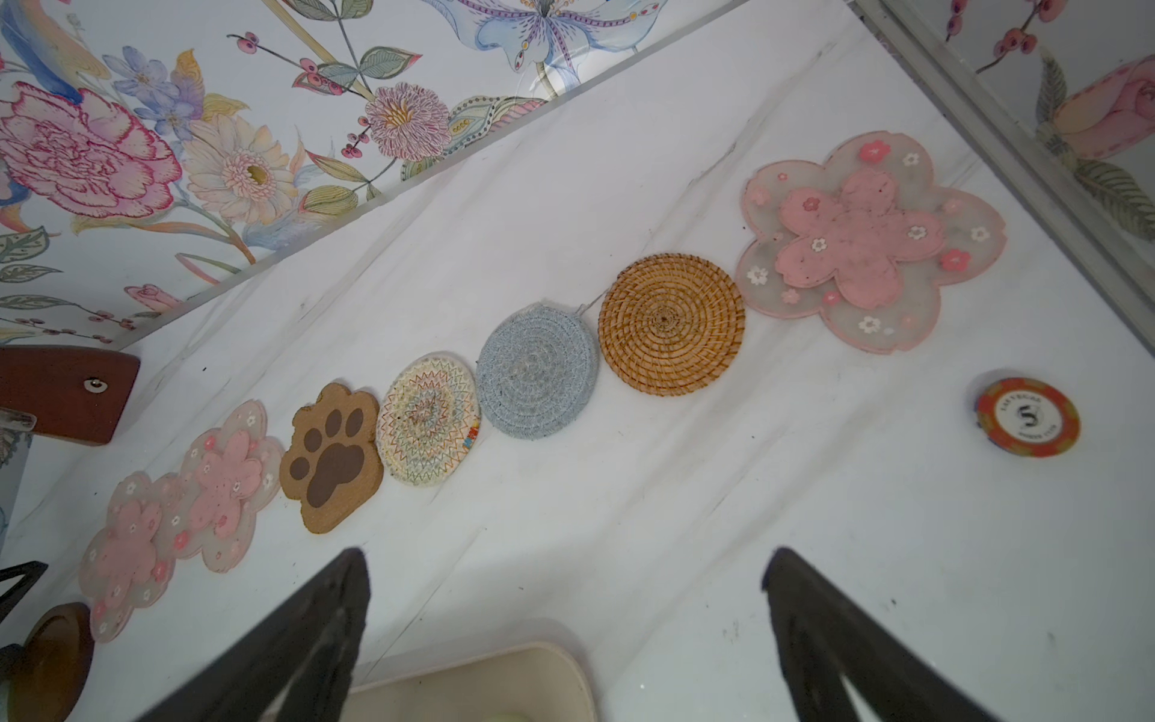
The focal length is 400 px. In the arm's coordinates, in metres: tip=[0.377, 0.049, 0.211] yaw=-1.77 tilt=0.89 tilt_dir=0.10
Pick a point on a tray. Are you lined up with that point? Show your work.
Tray: at (476, 681)
Spot straight below the gripper: (660, 531)
Error right in the image ≈ -0.131 m
Error up in the image ≈ -0.090 m
Image right, in the arm's axes = (cos(yaw), sin(yaw)) = (cos(-1.77), sin(-1.77)) = (-0.198, -0.980)
Image up, in the arm's axes = (-sin(yaw), cos(yaw)) = (0.980, -0.198)
Move = error right * image right + error up * image up = -0.131 * (-0.198, -0.980) + (-0.090) * (0.980, -0.198) = (-0.062, 0.146) m
Target = tip + move = (0.377, 0.049) + (-0.062, 0.146) = (0.315, 0.195) m
Distance to move = sqrt((-0.062)^2 + 0.146^2) = 0.159 m
Lined up (within 0.02 m)? 0.159 >= 0.02, so no
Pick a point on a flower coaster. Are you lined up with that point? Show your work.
Flower coaster: at (868, 241)
Spot straight below the gripper: (660, 531)
Error right in the image ≈ 0.156 m
Error up in the image ≈ 0.172 m
Image right, in the arm's axes = (cos(yaw), sin(yaw)) = (cos(-1.77), sin(-1.77)) = (-0.198, -0.980)
Image up, in the arm's axes = (-sin(yaw), cos(yaw)) = (0.980, -0.198)
Move = error right * image right + error up * image up = 0.156 * (-0.198, -0.980) + 0.172 * (0.980, -0.198) = (0.138, -0.187) m
Target = tip + move = (0.377, 0.049) + (0.138, -0.187) = (0.515, -0.138) m
Distance to move = sqrt(0.138^2 + (-0.187)^2) = 0.232 m
Lined up (within 0.02 m)? 0.232 >= 0.02, so no
